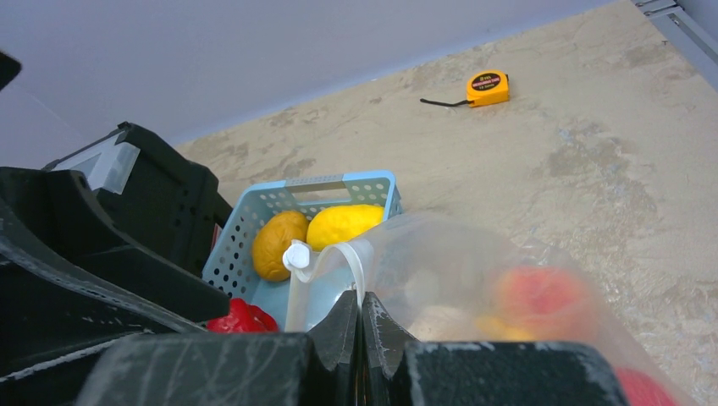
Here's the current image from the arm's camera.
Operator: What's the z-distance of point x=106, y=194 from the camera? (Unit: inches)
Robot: Roughly 13.3 inches
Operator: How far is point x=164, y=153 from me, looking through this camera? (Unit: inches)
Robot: Roughly 16.9 inches
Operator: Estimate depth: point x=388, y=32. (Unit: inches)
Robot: Roughly 24.8 inches
